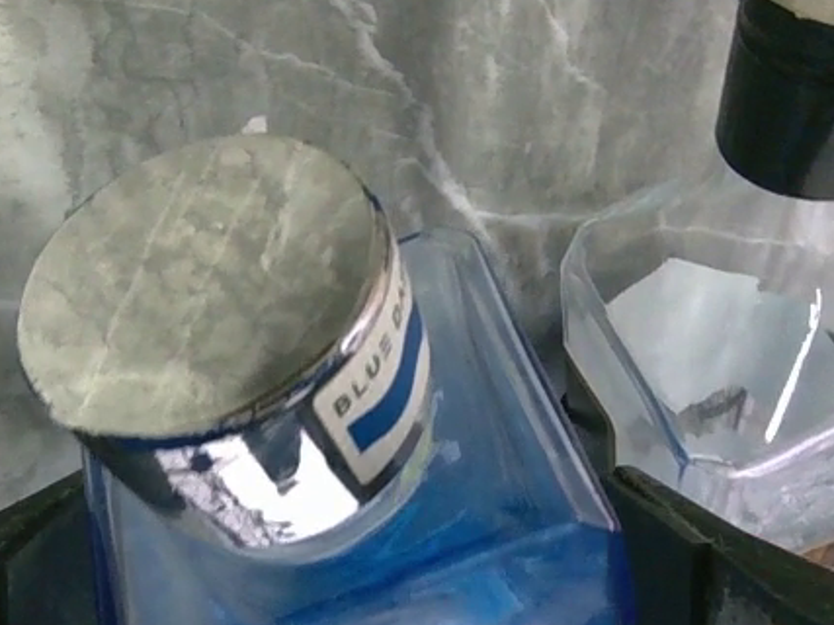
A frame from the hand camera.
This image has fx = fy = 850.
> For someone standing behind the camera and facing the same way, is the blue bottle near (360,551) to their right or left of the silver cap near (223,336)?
right
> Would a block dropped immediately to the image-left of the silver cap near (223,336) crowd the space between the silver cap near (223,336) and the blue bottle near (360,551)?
no
